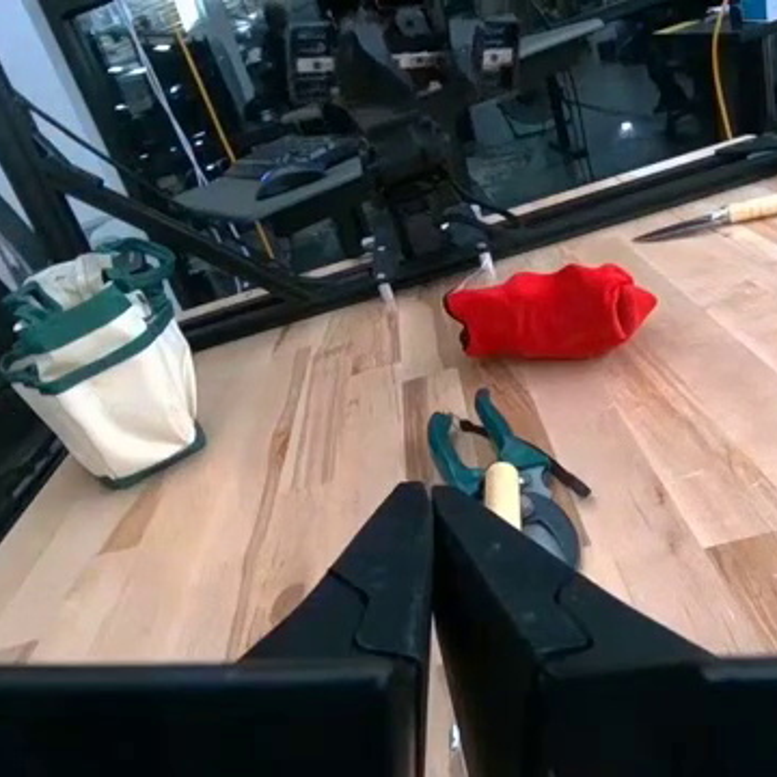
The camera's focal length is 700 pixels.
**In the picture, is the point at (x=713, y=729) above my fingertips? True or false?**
false

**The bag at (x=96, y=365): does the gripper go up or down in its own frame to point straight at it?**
down

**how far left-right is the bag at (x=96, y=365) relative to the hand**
20 cm to the left

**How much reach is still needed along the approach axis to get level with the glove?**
36 cm

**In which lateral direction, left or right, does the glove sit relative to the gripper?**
right

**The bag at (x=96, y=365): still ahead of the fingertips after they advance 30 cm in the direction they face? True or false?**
true

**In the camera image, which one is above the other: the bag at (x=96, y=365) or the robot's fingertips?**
the bag at (x=96, y=365)

